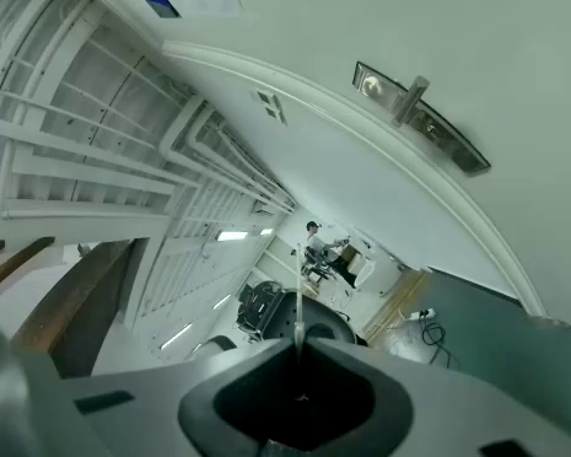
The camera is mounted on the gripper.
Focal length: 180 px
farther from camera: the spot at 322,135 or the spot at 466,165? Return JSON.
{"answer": "spot at 322,135"}
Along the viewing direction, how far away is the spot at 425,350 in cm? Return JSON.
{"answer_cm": 83}
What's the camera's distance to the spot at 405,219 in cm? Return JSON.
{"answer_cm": 88}
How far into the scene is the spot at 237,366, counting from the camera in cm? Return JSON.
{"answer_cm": 6}
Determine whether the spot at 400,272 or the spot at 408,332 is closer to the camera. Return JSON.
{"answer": "spot at 408,332"}
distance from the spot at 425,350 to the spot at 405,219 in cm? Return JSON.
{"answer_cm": 86}
